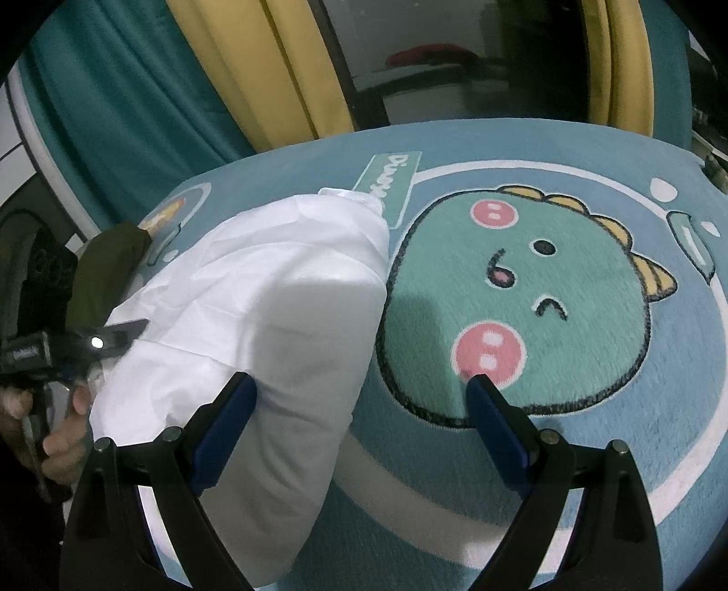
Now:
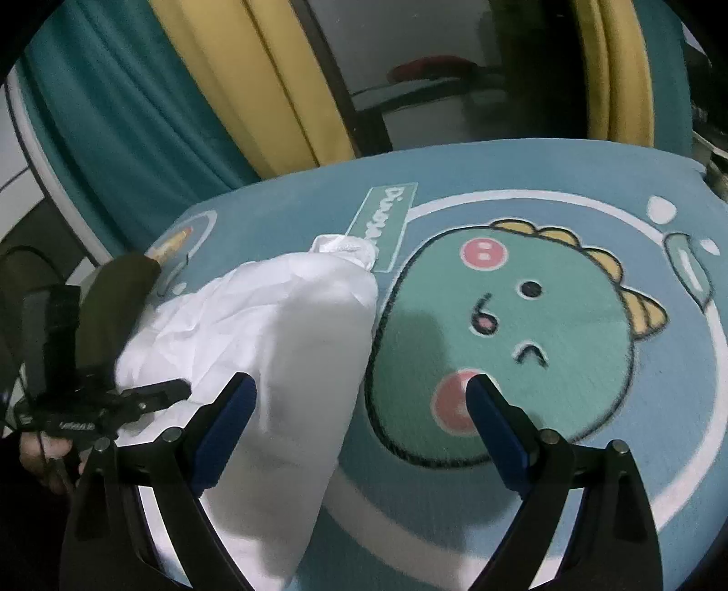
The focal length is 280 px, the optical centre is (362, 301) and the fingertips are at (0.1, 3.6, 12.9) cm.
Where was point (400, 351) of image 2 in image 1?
[414, 302]
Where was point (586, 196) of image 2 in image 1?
[591, 171]
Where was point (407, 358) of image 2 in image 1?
[421, 309]
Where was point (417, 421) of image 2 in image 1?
[436, 375]
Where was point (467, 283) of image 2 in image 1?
[479, 239]
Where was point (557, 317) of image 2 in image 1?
[573, 273]
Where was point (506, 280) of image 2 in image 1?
[519, 238]
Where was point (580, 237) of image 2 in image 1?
[588, 205]
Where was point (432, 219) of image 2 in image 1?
[438, 183]
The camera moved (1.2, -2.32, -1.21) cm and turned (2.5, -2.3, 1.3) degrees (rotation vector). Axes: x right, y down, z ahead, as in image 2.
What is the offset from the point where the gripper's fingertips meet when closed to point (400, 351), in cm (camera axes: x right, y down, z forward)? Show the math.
Same point in image 1: (414, 302)
Lens distortion: small
Without the rotation = (414, 302) rotated by (-2.5, 2.3, -1.3) degrees = (426, 313)
Shift in y = 313 - 351 = -38 px
Pixels from centre = 313 - 301 = 12 px
Depth = (focal length * move down - pixels from centre * move ahead) / shift = (280 * (-2.32) - 12 * (-1.21)) / (-38) = (-649.6 - (-14.52)) / (-38) = -635.08 / (-38) = 16.7 cm
Right of the camera = (x - centre x) * depth / focal length = (400 - 362) * 16.7 / 280 = 2.3 cm
Down from the camera = (y - centre y) * depth / focal length = (351 - 301) * 16.7 / 280 = 3.0 cm
Offset = (right, down, depth) - fingertips = (2.3, 3.0, 16.7) - (0.1, 3.6, 12.9) = (2.2, -0.6, 3.8) cm
If I closed now, would that point be between the fingertips? no
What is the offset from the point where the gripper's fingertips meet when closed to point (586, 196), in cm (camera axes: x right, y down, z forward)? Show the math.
Same point in image 1: (591, 171)
Lens distortion: too large to triangulate
Depth ~ 18.8 cm
Right of the camera ~ 21.3 cm
Down from the camera ~ -9.9 cm
Offset = (right, down, depth) - fingertips = (21.3, -9.9, 18.8) - (0.1, 3.6, 12.9) = (21.2, -13.5, 5.9) cm
If I closed now, would that point be between the fingertips? no
